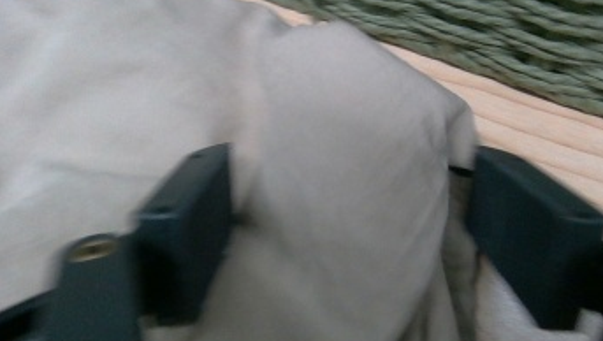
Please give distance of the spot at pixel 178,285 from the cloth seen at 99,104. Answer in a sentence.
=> As the crow flies, the spot at pixel 178,285 to the cloth seen at 99,104 is 7.1 cm.
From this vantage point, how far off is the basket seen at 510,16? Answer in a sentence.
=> The camera depth at the basket seen at 510,16 is 10.4 cm.
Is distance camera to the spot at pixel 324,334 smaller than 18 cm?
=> yes
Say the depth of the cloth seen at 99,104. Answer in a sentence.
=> The camera depth at the cloth seen at 99,104 is 11.3 cm.
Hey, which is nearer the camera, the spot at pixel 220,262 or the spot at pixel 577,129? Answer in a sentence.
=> In the comparison between the spot at pixel 220,262 and the spot at pixel 577,129, the closer to the camera is the spot at pixel 220,262.
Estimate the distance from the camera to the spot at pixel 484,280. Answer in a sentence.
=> Along the camera's viewing axis, the spot at pixel 484,280 is 8.3 cm out.
